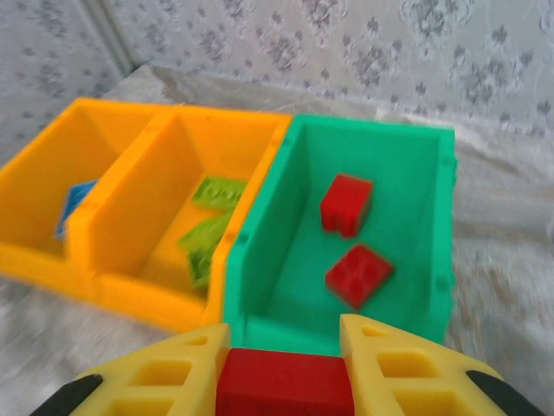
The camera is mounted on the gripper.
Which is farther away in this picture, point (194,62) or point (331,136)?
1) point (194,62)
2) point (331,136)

1)

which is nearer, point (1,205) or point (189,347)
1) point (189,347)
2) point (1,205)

1)

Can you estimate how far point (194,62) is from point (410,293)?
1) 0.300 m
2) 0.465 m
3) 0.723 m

2)

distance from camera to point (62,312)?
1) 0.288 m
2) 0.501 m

1)

